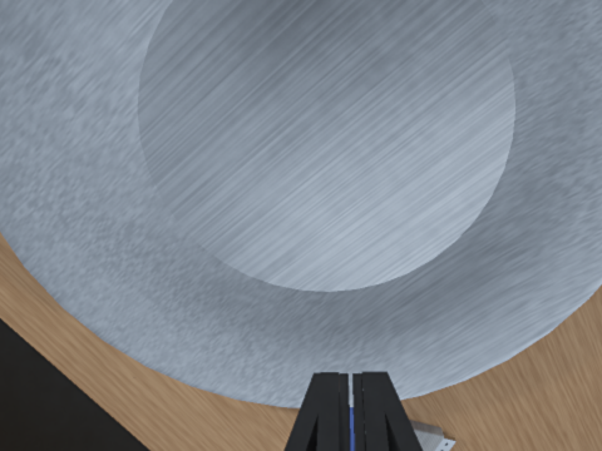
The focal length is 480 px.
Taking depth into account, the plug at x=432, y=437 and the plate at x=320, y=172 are 6.7 inches apart.
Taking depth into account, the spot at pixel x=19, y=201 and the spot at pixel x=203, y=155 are 2.7 inches apart.
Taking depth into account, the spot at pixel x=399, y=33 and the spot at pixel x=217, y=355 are 6.2 inches apart.
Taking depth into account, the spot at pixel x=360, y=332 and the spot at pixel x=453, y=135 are 3.9 inches apart.
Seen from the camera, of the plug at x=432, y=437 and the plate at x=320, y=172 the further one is the plug.
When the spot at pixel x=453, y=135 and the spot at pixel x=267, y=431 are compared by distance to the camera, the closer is the spot at pixel x=453, y=135.
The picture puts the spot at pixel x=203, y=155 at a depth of 7.6 inches.
